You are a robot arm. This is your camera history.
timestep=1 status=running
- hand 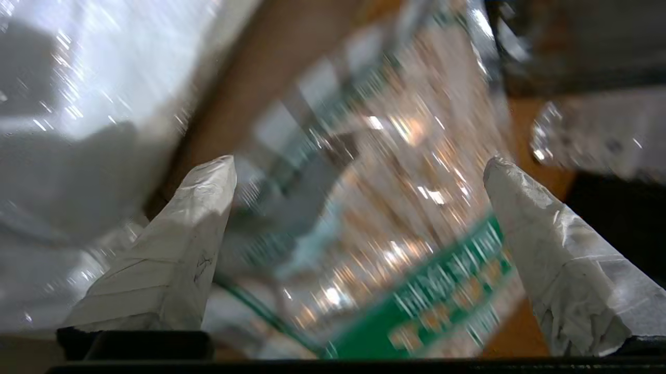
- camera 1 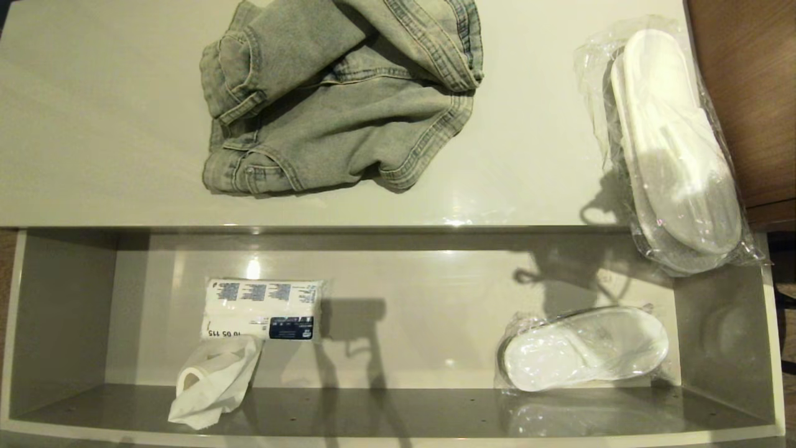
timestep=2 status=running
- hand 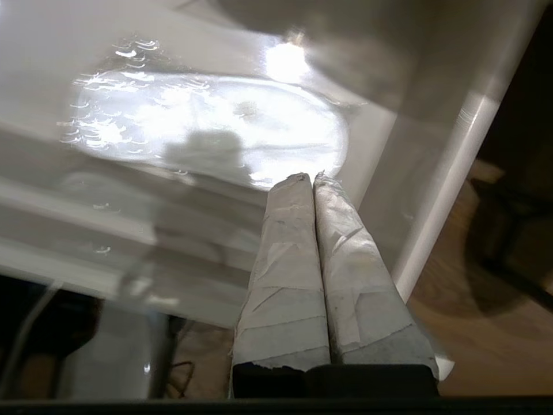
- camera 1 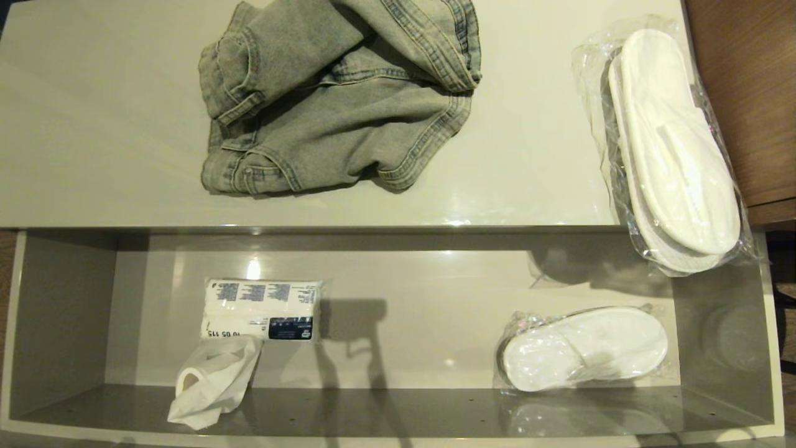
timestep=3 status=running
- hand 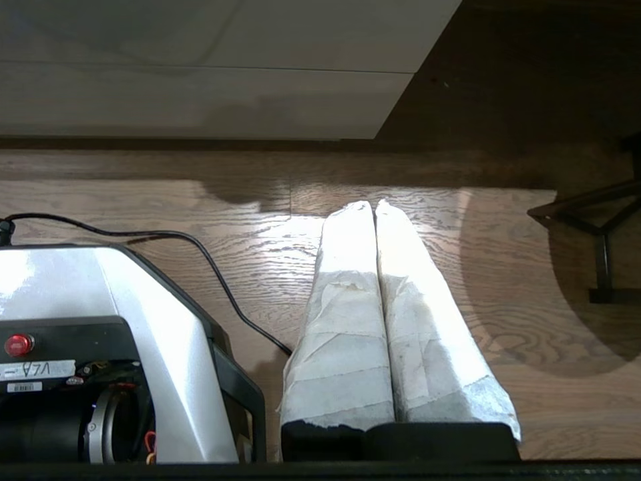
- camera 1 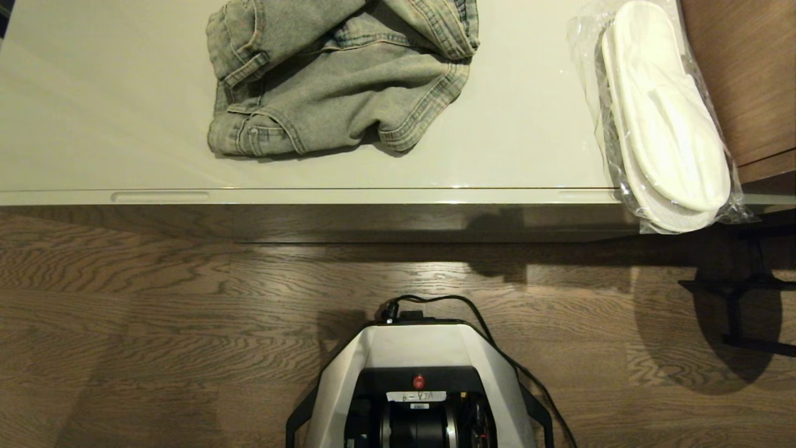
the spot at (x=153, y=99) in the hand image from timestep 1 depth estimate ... 21.6 cm
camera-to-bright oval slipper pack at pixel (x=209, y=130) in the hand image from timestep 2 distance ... 36.8 cm
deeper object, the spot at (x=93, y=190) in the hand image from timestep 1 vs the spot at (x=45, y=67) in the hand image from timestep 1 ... the spot at (x=93, y=190) in the hand image from timestep 1
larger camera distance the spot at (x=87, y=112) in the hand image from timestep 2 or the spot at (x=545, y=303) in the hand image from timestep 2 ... the spot at (x=545, y=303) in the hand image from timestep 2
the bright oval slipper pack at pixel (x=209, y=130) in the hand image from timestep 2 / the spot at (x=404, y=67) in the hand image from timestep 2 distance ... 22.4 cm
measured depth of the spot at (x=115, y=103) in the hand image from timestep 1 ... 20.2 cm
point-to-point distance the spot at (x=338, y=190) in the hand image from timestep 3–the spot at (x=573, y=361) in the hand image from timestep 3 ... 60.7 cm
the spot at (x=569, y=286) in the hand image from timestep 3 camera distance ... 88.9 cm
